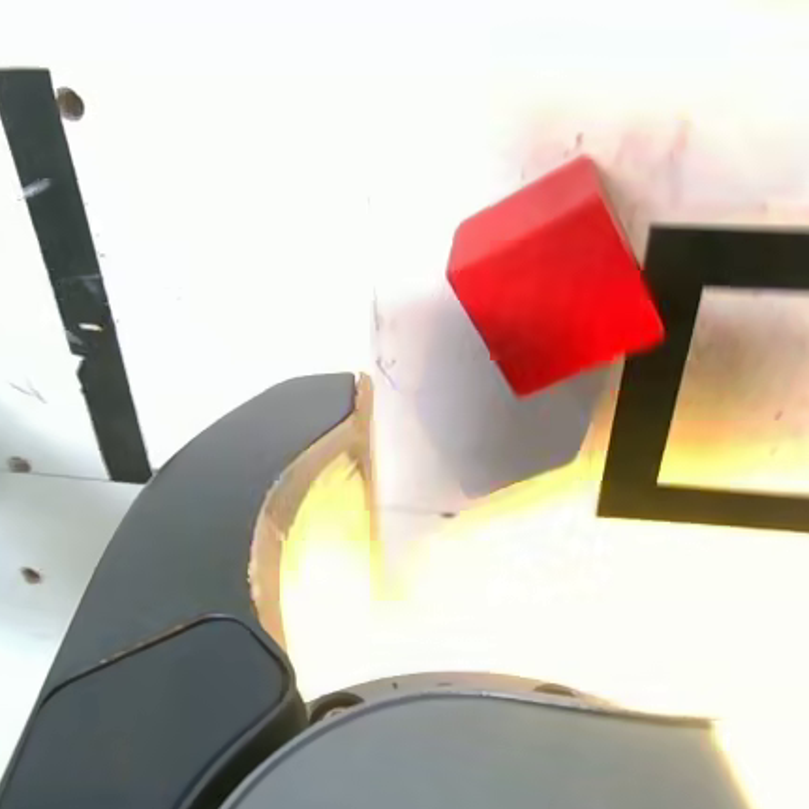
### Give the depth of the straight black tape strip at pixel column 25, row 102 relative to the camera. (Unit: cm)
21.5 cm

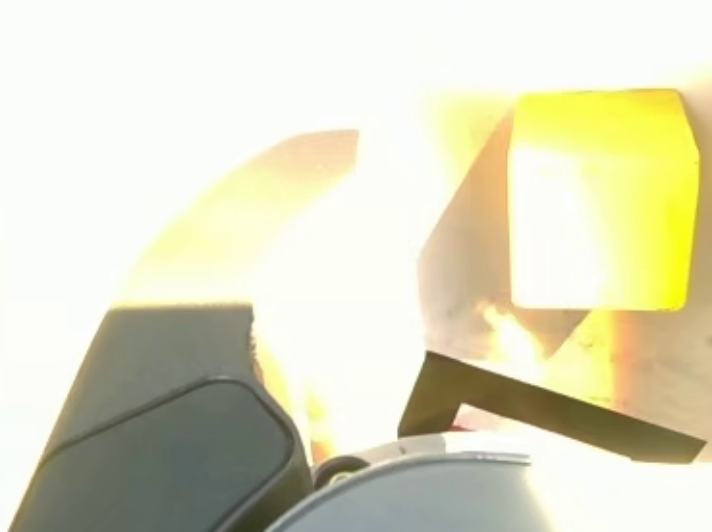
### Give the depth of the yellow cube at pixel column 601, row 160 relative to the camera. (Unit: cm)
16.1 cm

